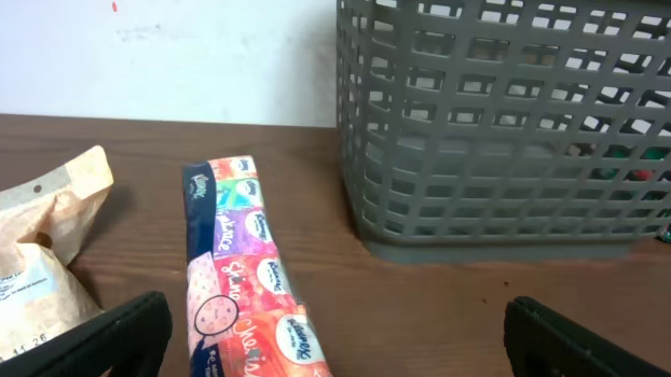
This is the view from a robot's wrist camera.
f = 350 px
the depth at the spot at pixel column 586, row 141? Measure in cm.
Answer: Around 28.6 cm.
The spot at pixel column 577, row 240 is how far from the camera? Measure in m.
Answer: Looks like 0.366 m.
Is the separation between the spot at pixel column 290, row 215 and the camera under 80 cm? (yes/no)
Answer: Yes.
